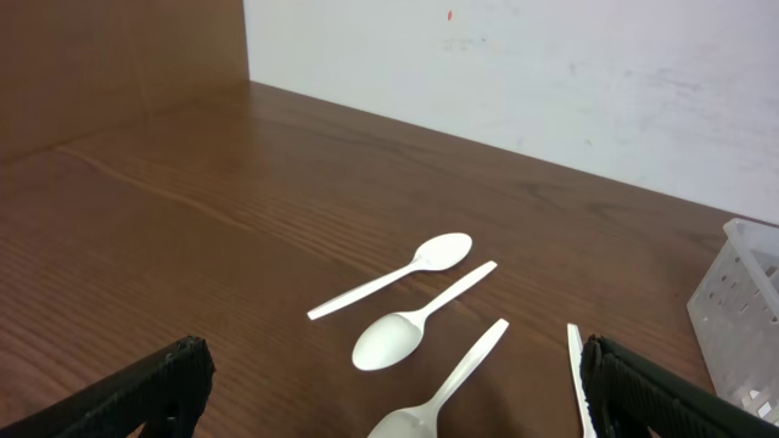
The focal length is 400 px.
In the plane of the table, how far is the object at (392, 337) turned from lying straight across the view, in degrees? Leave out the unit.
41
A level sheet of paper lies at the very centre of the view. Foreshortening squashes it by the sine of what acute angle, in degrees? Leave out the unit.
35
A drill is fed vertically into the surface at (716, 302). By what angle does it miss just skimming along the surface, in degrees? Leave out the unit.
8
